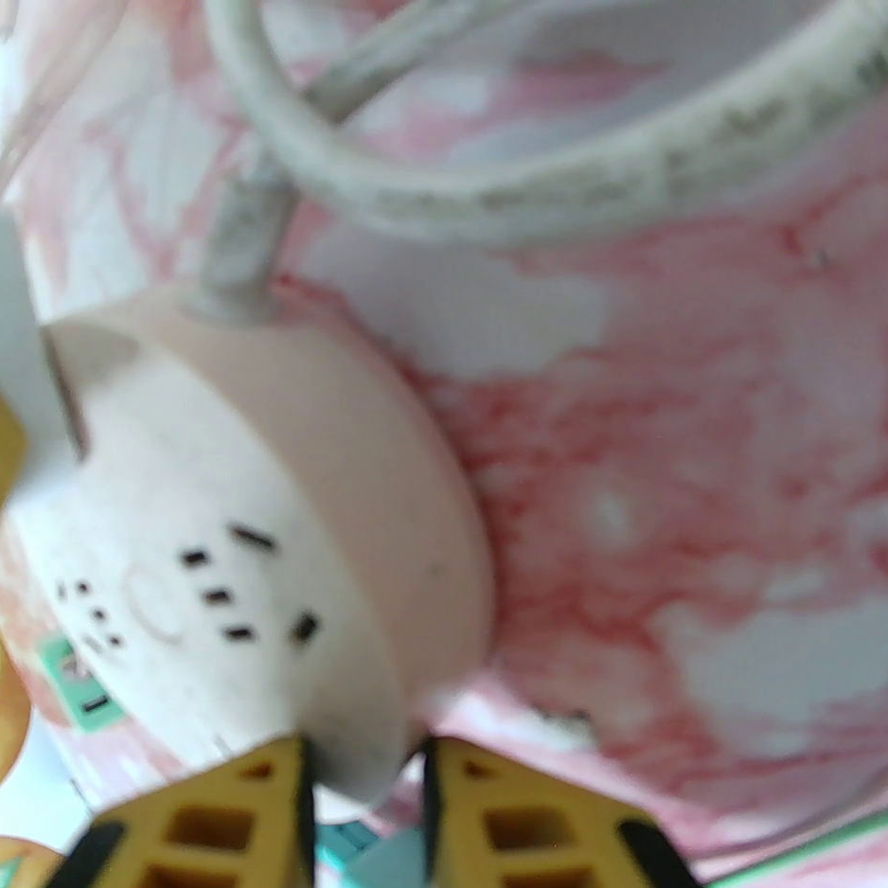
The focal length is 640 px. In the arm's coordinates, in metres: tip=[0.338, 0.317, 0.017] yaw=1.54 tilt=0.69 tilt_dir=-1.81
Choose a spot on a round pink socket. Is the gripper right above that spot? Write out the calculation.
Round pink socket: pixel (297, 490)
Where the gripper would land: (389, 774)
Error right in the picture ≈ -0.006 m
Error up in the picture ≈ 0.051 m
Picture right, in the arm's axes = (cos(yaw), sin(yaw)) = (cos(1.54), sin(1.54)) = (0.031, 1.000)
Picture up, in the arm's axes = (-sin(yaw), cos(yaw)) = (-1.000, 0.031)
Move = error right × picture right + error up × picture up = -0.006 × (0.031, 1.000) + 0.051 × (-1.000, 0.031) = (-0.051, -0.004) m
Target = tip + move = (0.338, 0.317) + (-0.051, -0.004) = (0.287, 0.313) m
Distance to move = √((-0.051)² + (-0.004)²) = 0.051 m
Lined up (within 0.02 m)? 0.051 ≥ 0.02, so no
